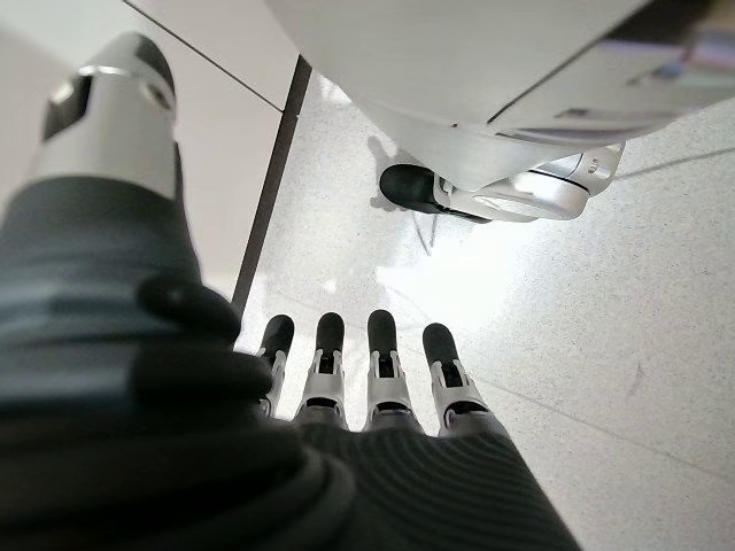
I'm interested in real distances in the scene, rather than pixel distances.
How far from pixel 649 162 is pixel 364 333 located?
1.613 ft

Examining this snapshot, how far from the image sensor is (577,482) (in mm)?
584

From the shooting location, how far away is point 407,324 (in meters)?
0.61

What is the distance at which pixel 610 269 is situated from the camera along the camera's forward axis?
549mm

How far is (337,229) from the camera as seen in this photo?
62.9cm

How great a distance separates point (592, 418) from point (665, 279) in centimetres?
23.5

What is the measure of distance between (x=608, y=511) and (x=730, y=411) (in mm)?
233

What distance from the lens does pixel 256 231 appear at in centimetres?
66.3

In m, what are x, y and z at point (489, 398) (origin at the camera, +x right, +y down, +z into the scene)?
(0.239, 0.235, 0.599)

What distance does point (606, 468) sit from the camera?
574 mm

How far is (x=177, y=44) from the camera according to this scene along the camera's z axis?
339 mm

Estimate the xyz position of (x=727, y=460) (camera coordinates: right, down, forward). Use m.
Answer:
(0.566, 0.303, 0.540)

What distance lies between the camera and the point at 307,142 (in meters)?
0.63

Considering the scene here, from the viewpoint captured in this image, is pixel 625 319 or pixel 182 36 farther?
pixel 625 319

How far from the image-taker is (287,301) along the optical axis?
658mm

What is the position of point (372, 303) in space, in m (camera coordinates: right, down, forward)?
(0.051, 0.084, 0.625)

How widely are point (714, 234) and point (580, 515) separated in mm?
470

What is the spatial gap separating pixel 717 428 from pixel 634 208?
347mm

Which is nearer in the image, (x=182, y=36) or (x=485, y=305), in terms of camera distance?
(x=182, y=36)

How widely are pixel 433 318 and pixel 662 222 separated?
1.147 ft

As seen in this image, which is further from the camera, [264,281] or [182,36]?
[264,281]
